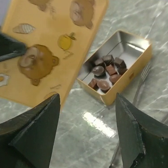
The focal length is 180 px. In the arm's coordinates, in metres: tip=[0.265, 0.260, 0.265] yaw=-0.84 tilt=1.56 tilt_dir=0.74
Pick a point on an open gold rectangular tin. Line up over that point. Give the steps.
Open gold rectangular tin: at (130, 82)
Going straight down, the gripper lands at: (128, 165)
Error right in the picture ≈ 0.025 m
Error up in the picture ≈ 0.187 m
Picture right, in the arm's axes = (cos(yaw), sin(yaw)) = (cos(-0.84), sin(-0.84)) = (0.667, -0.745)
Picture up, in the arm's axes = (-sin(yaw), cos(yaw)) = (0.745, 0.667)
Move = error right × picture right + error up × picture up = 0.025 × (0.667, -0.745) + 0.187 × (0.745, 0.667) = (0.156, 0.106) m
New position = tip + move = (0.265, 0.260) + (0.156, 0.106) = (0.421, 0.366) m
Length of the move = √(0.156² + 0.106²) = 0.189 m
Lined up to begin with (within 0.02 m)? 0.189 ≥ 0.02, so no
